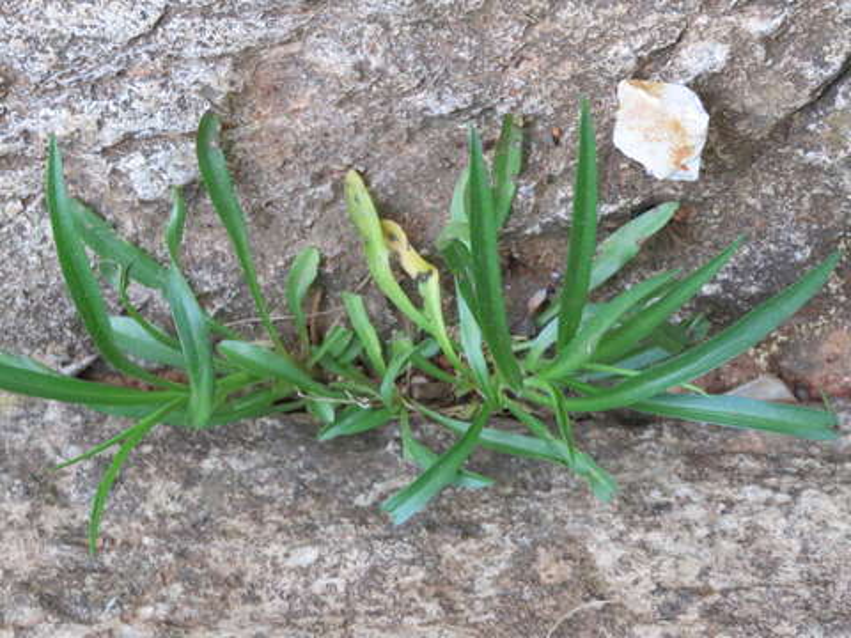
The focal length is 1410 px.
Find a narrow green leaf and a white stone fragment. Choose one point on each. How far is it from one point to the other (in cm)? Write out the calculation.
Narrow green leaf: at (713, 344), depth: about 35.5 cm
White stone fragment: at (662, 128), depth: about 37.3 cm
Gap in the image plane: about 5.8 cm
Depth gap = 37.3 - 35.5 = 1.8 cm
Total distance = sqrt(gap in the image plane^2 + depth gap^2) = sqrt(5.8^2 + 1.8^2) = 6.1 cm
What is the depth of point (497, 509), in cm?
38.2
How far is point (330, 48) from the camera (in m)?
0.38
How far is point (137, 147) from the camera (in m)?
0.39
